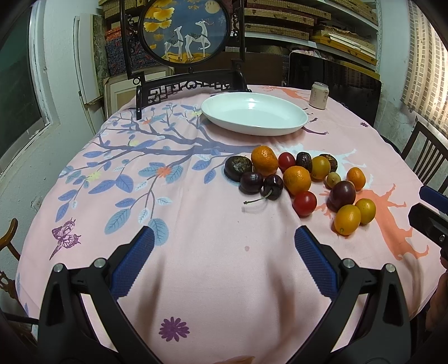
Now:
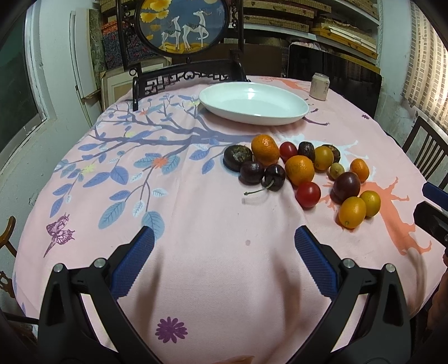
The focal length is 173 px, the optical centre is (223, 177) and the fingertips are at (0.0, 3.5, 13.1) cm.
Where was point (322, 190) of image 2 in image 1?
[318, 199]
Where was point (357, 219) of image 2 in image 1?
[352, 226]
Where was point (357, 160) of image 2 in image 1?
[353, 169]
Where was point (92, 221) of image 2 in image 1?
[98, 227]
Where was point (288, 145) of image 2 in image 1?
[286, 155]
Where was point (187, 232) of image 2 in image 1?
[190, 238]
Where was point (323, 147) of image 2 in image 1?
[320, 157]
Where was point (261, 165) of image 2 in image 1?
[260, 175]
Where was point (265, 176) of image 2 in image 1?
[264, 186]
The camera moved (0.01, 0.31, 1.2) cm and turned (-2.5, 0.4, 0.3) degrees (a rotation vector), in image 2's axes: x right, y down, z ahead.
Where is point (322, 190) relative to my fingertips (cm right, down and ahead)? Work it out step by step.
Match in image 1: (318, 199)
Lens distortion: too large to triangulate
Depth ≈ 20.7 cm
Right of the camera ≈ 13.4 cm
Down from the camera ≈ 1.8 cm
From the fingertips = (right, down, depth) − fingertips = (13.4, 1.8, 20.7) − (0.0, 3.5, 13.1) = (13.4, -1.7, 7.6) cm
Is that point where the fingertips would close? no
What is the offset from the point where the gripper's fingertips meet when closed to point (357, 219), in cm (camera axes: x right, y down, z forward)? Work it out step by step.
Match in image 1: (352, 226)
Lens distortion: too large to triangulate
Depth ≈ 14.7 cm
Right of the camera ≈ 15.1 cm
Down from the camera ≈ 4.7 cm
From the fingertips = (right, down, depth) − fingertips = (15.1, 4.7, 14.7) − (0.0, 3.5, 13.1) = (15.1, 1.2, 1.6) cm
Is that point where the fingertips would close? no
